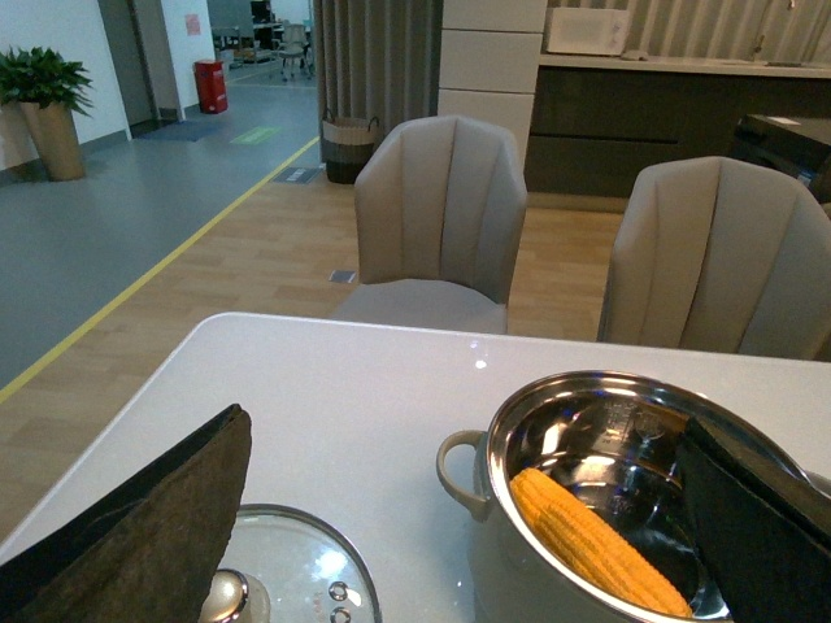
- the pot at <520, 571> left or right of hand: right
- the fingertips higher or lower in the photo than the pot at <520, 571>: higher
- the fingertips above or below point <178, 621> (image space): above
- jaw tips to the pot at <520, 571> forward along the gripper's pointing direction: 0.135 m
